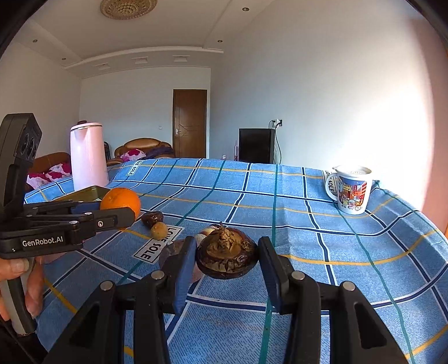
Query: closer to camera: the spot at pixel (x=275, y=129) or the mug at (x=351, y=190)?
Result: The mug at (x=351, y=190) is closer to the camera.
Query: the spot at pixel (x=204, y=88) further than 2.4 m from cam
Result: yep
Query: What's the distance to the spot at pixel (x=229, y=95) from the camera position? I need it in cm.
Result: The depth is 302.8 cm.
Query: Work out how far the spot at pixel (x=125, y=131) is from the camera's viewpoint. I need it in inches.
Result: It's roughly 148.2 in from the lens.
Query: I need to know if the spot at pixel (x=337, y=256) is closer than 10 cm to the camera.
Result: nope
